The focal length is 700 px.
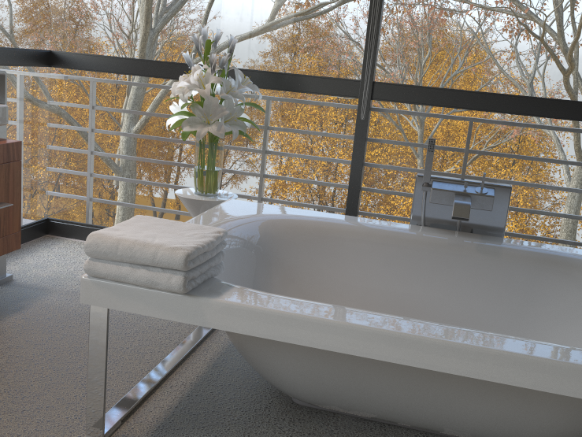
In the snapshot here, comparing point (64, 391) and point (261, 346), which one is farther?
point (64, 391)

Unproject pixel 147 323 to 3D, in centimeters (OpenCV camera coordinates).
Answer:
(-61, 45, 297)

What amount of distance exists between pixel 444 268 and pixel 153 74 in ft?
6.42

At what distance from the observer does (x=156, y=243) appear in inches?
74.0

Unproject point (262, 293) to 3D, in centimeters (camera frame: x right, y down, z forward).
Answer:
(-8, 21, 196)

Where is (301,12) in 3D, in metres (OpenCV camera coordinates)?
(0.22, -4.39, 14.95)

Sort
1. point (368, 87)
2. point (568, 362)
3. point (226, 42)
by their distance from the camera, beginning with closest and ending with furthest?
point (568, 362) → point (368, 87) → point (226, 42)

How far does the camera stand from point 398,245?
2.88 metres

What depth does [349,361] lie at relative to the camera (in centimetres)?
207

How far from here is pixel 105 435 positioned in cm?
206

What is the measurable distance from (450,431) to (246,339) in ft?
2.31

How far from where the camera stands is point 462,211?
278 centimetres

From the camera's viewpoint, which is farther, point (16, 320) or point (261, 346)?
point (16, 320)

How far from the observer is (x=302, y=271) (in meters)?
2.90

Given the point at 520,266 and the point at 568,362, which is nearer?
the point at 568,362

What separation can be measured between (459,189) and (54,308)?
5.98ft

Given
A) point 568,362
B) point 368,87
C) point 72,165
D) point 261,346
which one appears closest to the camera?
point 568,362

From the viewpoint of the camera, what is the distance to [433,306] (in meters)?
2.81

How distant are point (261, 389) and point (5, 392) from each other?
0.86 metres

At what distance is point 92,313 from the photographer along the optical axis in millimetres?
1971

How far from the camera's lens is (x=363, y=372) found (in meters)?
2.09

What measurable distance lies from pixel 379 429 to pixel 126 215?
14.6 metres

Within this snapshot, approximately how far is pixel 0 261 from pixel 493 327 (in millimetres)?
2227
